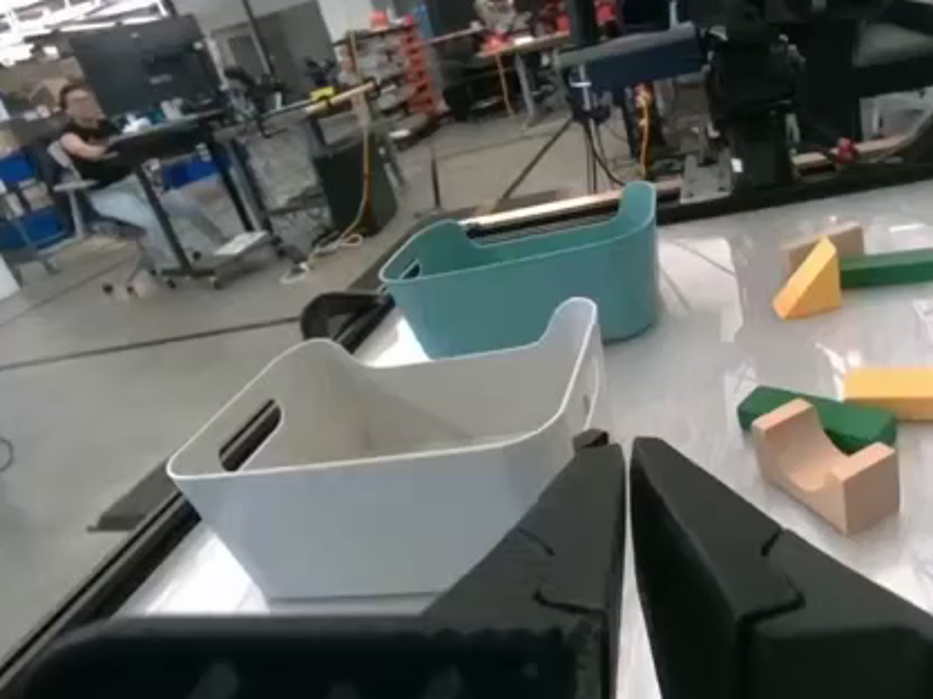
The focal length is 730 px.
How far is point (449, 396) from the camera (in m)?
0.457
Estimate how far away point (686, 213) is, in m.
0.686
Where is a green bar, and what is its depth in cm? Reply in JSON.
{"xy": [900, 266], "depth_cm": 45.8}
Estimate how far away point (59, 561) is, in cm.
213.8
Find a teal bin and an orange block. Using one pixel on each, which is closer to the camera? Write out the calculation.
Teal bin: at (478, 291), depth ≈ 53.9 cm
Orange block: at (811, 295), depth ≈ 46.0 cm
Comparison: 46.0 < 53.9
Closer to the camera: orange block
